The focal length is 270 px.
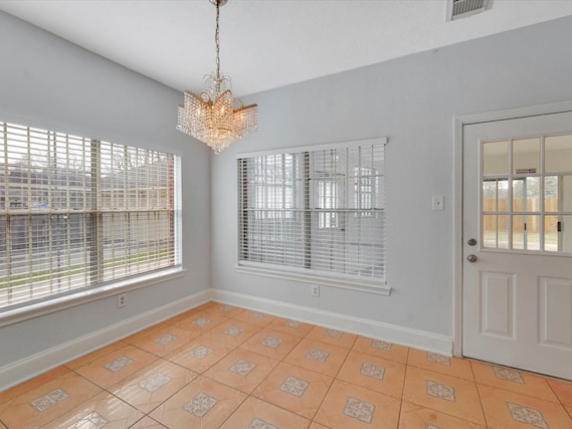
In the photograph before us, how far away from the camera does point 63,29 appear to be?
2.17 m

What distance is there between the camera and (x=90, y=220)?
2.54 m

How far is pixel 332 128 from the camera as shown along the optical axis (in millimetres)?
2960

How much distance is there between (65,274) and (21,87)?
1.53 m

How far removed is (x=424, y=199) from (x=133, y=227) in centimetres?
297

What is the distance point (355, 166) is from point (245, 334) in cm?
208

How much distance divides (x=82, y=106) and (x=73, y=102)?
0.23ft

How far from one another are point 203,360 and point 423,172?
2592 mm

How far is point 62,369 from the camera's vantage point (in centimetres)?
220

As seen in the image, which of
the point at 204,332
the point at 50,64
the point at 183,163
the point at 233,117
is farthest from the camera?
the point at 183,163

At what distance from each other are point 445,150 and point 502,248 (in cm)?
95

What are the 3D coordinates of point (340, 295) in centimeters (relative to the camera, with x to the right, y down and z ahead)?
(58, 87, 296)

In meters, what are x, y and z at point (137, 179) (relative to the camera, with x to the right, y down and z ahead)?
(-1.62, -0.38, 2.94)

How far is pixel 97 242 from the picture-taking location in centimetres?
260

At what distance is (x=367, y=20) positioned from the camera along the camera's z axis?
212 centimetres

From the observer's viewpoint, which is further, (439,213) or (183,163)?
(183,163)

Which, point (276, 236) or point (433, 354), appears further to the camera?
point (276, 236)

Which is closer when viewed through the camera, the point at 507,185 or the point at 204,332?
the point at 507,185

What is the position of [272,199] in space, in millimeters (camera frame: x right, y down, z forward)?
(-165, -186, 3374)

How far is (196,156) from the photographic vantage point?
3563 mm

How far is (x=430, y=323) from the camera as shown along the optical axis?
256cm

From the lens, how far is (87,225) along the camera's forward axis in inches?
99.2

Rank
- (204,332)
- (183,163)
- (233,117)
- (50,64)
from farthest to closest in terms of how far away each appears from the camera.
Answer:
(183,163) → (204,332) → (50,64) → (233,117)
